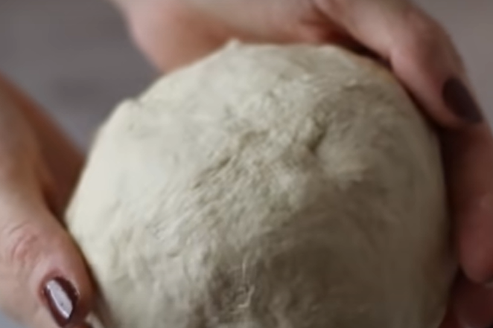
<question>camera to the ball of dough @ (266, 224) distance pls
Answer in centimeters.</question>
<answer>61.5 cm</answer>
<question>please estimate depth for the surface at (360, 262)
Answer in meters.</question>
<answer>0.620 m</answer>
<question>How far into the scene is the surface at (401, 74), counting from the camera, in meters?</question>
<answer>0.673 m</answer>
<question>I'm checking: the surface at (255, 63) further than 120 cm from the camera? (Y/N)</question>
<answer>N</answer>
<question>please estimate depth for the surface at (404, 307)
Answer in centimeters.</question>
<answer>63.7 cm</answer>
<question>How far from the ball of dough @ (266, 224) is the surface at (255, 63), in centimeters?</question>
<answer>8.1 cm</answer>
